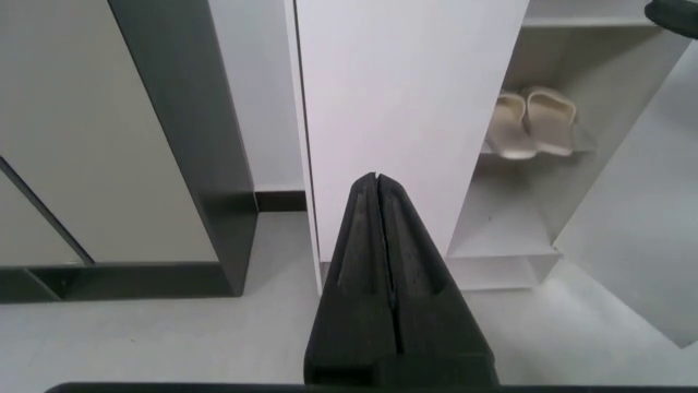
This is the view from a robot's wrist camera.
Prompt: Does the spot at pixel 649,135 lie beyond 80 centimetres of the camera? (yes/no)
Response: No.

Prompt: Does the spot at pixel 173,250 lie beyond 31 centimetres of the camera? (yes/no)
Response: Yes.

Prompt: Does the spot at pixel 481,94 lie beyond 100 centimetres of the camera? (yes/no)
Response: No.

Prompt: Does the spot at pixel 653,177 lie beyond 120 centimetres of the camera? (yes/no)
Response: No.

Prompt: Does the spot at pixel 616,250 lie beyond 30 centimetres of the camera? (yes/no)
Response: Yes.

Prompt: Does the spot at pixel 98,174 lie beyond 97 centimetres of the camera? (yes/no)
Response: No.

Prompt: Depth to the spot at pixel 591,326, please.
Response: 75.9 centimetres.

Prompt: What is the distance between the spot at pixel 591,326 and the spot at pixel 649,135, measured point to point?
Response: 45.2 centimetres.

